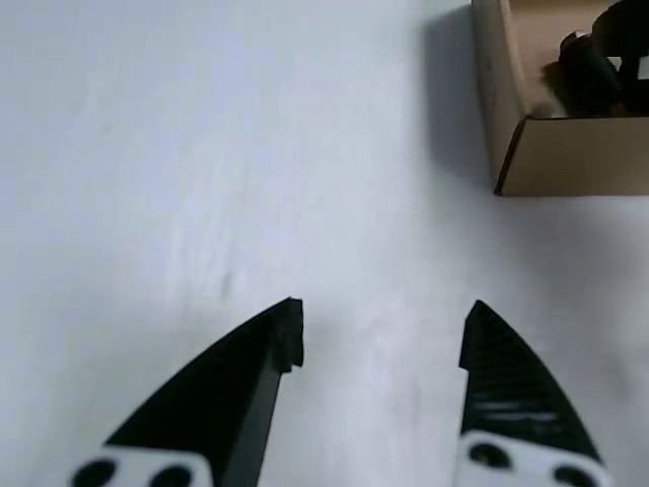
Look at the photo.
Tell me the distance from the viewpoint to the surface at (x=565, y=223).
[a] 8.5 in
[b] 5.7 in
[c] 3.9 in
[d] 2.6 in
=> a
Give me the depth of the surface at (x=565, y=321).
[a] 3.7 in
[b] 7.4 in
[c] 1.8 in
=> b
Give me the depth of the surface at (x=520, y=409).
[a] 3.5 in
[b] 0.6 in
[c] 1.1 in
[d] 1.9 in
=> a
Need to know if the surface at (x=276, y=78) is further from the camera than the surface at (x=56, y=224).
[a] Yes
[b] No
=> a
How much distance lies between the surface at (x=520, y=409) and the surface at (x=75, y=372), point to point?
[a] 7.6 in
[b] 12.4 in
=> a
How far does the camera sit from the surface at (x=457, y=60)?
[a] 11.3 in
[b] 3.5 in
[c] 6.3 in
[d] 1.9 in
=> a
